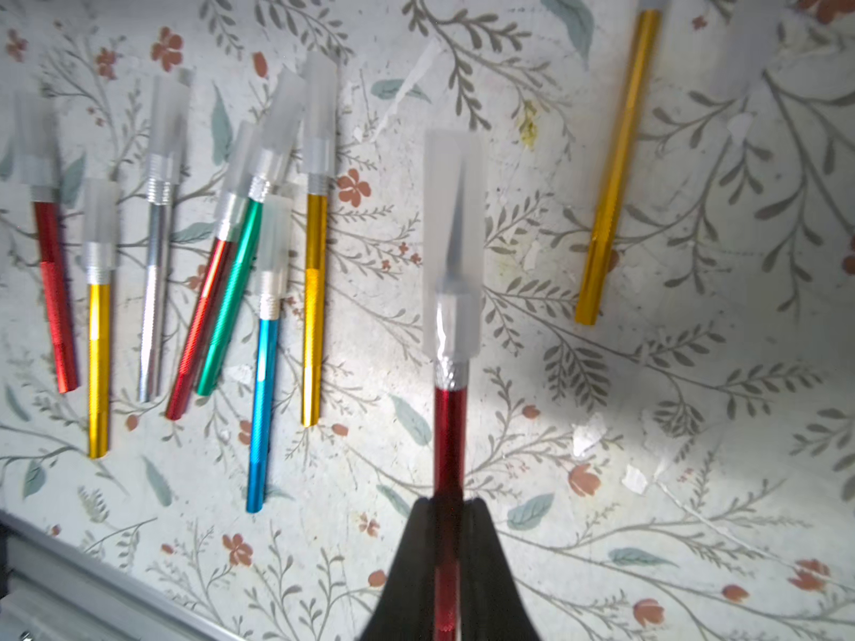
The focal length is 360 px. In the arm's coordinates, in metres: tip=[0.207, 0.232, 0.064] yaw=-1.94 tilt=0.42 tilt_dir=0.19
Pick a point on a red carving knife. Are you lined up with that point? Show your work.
Red carving knife: at (449, 438)
Spot straight below the gripper: (487, 431)
Error right in the picture: about 0.001 m
Error up in the picture: about 0.026 m
Picture right, in the arm's axes = (cos(yaw), sin(yaw)) = (cos(-1.94), sin(-1.94)) = (-0.361, -0.933)
Picture up, in the arm's axes = (-sin(yaw), cos(yaw)) = (0.933, -0.361)
Move = error right * picture right + error up * picture up = 0.001 * (-0.361, -0.933) + 0.026 * (0.933, -0.361) = (0.024, -0.010) m
New position = tip + move = (0.207, 0.232) + (0.024, -0.010) = (0.231, 0.222) m
Distance to move = sqrt(0.024^2 + (-0.010)^2) = 0.026 m
Lined up (within 0.02 m)? 0.026 >= 0.02, so no
